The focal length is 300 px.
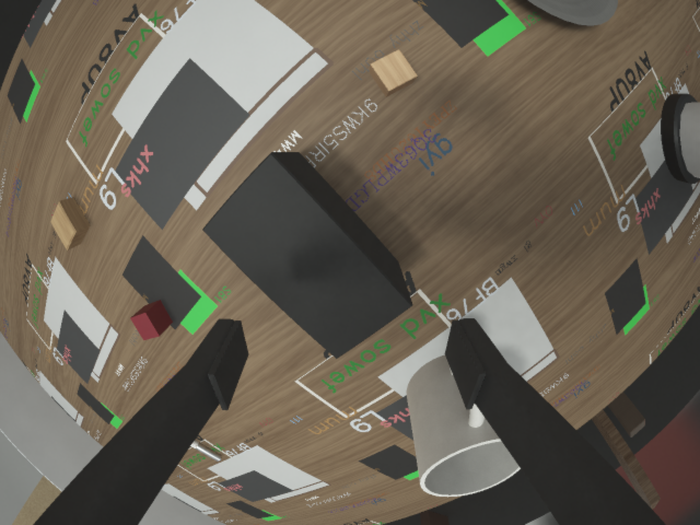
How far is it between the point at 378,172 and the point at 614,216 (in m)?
0.204

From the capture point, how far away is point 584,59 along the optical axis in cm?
13.6

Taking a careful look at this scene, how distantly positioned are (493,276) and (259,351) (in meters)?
0.193

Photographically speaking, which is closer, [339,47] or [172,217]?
[339,47]

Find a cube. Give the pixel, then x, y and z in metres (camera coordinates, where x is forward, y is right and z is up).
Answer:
(151, 321), at (0.200, -0.160, -0.047)

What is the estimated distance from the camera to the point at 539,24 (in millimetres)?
132

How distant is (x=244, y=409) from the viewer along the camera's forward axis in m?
0.259

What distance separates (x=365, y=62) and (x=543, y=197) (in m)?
0.151

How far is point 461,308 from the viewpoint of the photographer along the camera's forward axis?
0.690ft

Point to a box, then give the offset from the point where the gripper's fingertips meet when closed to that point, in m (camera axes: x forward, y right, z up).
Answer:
(310, 253), offset (0.041, -0.017, 0.029)

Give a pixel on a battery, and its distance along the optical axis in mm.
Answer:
(206, 451), 286 mm

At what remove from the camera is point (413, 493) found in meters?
0.319

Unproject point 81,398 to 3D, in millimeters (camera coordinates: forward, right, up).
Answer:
(295, -422, -214)

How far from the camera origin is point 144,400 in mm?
271

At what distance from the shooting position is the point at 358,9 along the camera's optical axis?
140 mm

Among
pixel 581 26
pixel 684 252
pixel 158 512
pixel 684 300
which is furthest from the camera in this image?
pixel 158 512

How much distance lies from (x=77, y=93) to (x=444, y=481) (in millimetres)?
450

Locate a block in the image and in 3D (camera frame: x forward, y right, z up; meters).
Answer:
(392, 72), at (0.139, 0.023, 0.104)

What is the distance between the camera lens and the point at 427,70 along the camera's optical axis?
153 millimetres

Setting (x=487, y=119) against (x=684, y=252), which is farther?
(x=684, y=252)

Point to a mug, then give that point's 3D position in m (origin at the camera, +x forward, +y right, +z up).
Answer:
(453, 435), at (0.155, 0.064, -0.108)

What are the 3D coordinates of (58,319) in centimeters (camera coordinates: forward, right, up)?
(24.0, -36.6, -7.2)
